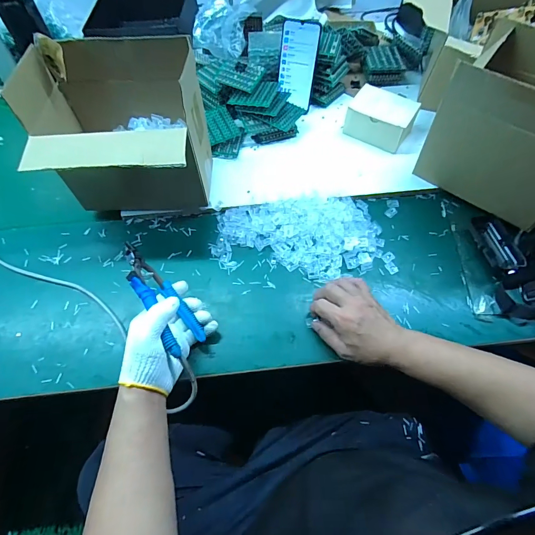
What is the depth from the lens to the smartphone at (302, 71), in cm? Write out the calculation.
Edges: (303, 20), (290, 103)
True size parallel to the image plane: about 17.2 cm
Size in pixels = sqrt((303 - 290)^2 + (103 - 20)^2) = 84 px
Focal length: about 340 px
Depth = focal length * true size / size in pixels = 340 * 17.2 / 84 = 69.6 cm
